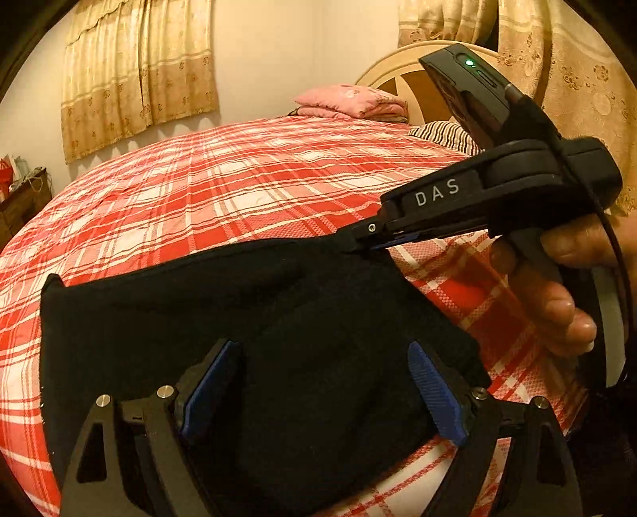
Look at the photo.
| which farther the bed near (x=223, y=175) or the black pants near (x=223, y=318) | the bed |
| measured depth of point (x=390, y=439) | 8.4 centimeters |
| measured depth of point (x=297, y=339) | 11.1 centimeters |
| point (x=123, y=164) compared to point (x=229, y=168), nearer | point (x=229, y=168) |
| lens-to-point (x=313, y=339) distance | 11.2 centimeters |
| estimated 3D distance, the black pants near (x=223, y=318) to the bed near (x=223, y=175) | 33.1 centimeters |
| lens-to-point (x=382, y=429) distance | 8.7 centimeters |
